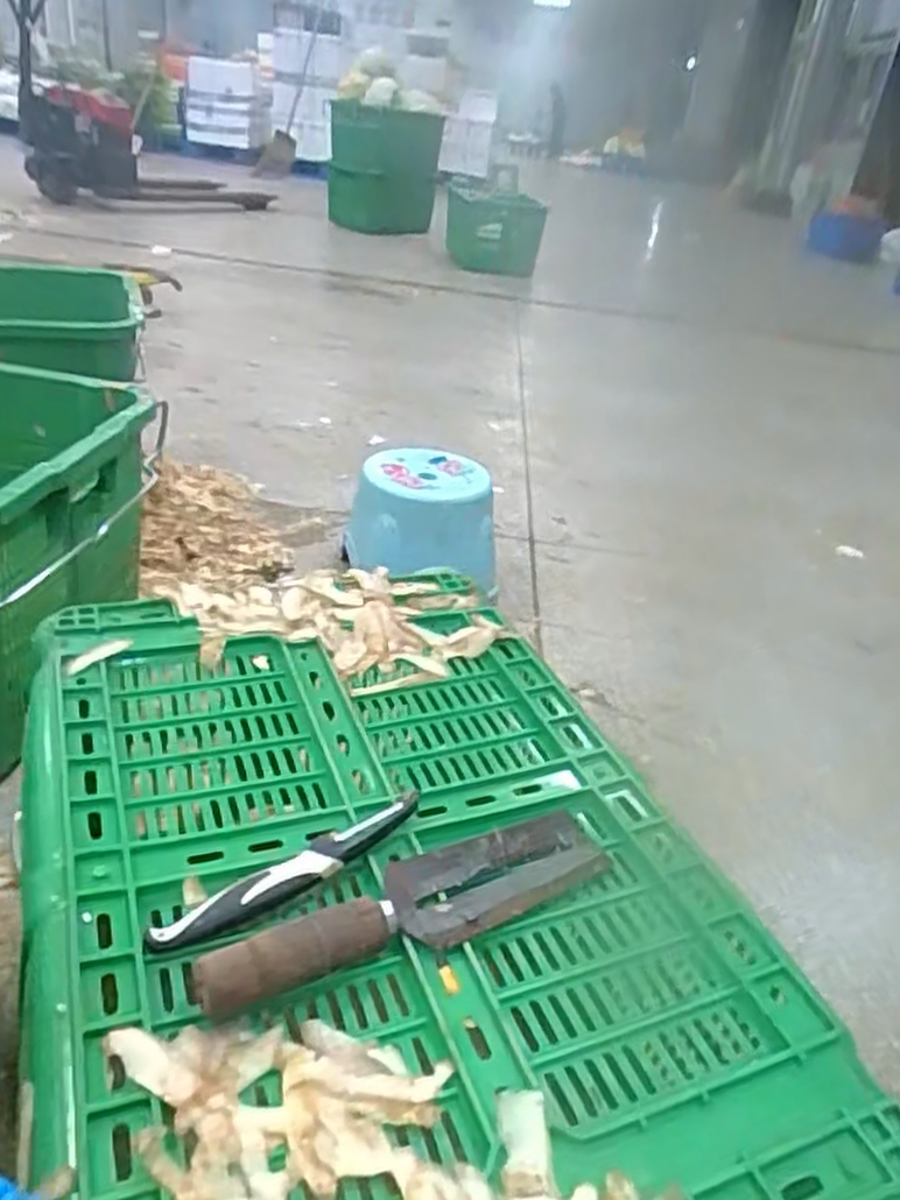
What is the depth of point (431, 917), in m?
0.467
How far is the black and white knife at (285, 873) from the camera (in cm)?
49.1
